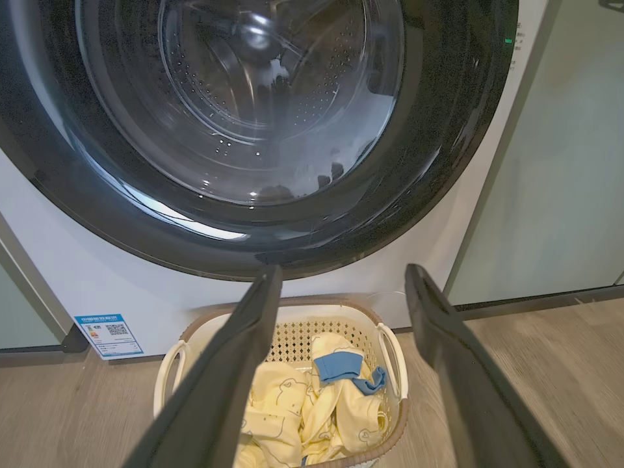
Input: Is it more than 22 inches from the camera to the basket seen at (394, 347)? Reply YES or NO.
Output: NO.
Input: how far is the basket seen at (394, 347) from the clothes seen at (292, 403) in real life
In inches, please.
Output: 6.3 inches.
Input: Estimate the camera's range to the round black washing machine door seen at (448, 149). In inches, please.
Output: 13.1 inches.
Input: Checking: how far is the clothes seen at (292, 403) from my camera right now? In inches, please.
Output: 17.6 inches.
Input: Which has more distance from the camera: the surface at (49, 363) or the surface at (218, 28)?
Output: The surface at (49, 363).
